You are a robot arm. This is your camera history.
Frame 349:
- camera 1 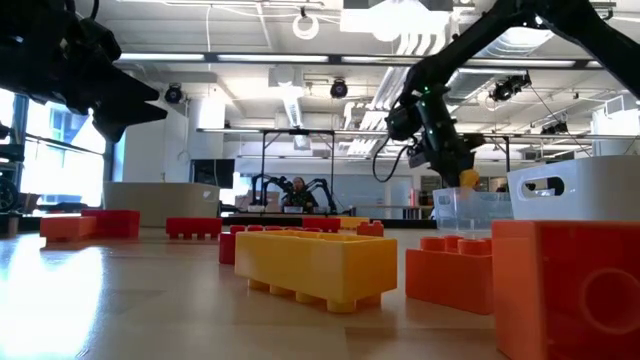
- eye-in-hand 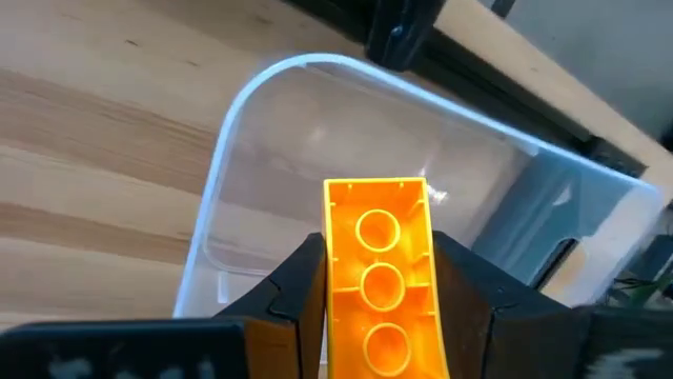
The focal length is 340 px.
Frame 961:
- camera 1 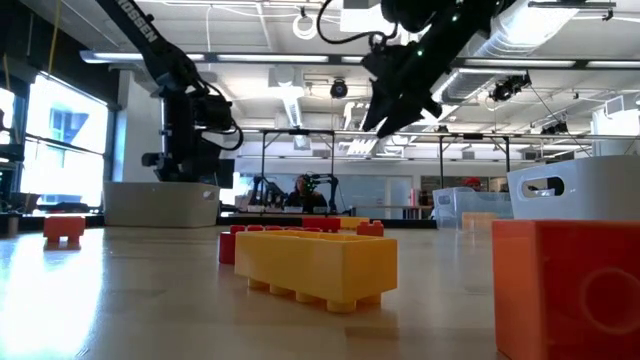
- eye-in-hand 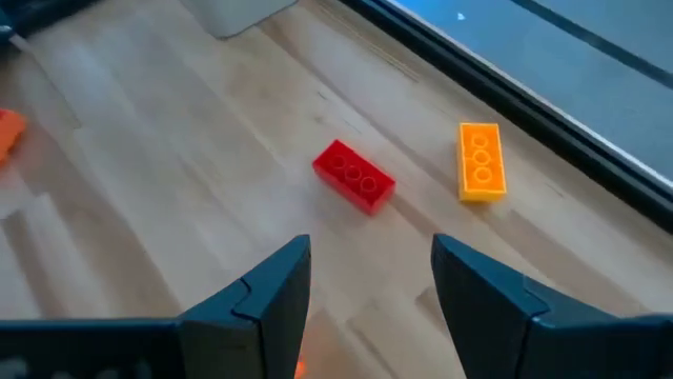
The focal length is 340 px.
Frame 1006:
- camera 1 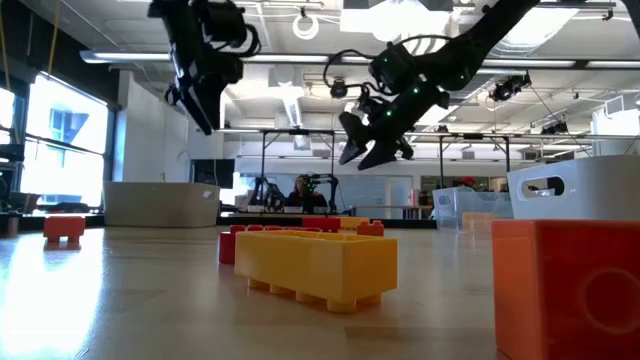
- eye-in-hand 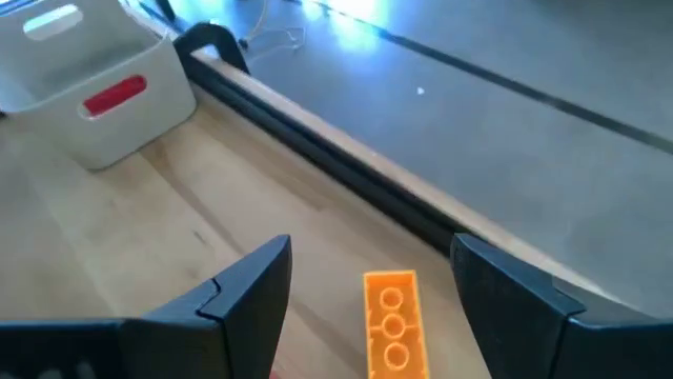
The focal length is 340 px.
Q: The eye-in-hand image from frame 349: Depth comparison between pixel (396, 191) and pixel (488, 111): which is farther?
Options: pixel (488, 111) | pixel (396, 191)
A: pixel (488, 111)
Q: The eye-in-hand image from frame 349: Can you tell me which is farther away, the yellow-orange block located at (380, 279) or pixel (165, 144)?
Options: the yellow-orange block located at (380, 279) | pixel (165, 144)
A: pixel (165, 144)
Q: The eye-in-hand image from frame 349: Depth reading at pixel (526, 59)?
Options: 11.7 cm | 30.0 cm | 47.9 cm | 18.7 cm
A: 18.7 cm
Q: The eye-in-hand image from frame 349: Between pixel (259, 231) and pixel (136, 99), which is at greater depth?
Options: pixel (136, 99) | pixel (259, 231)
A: pixel (259, 231)
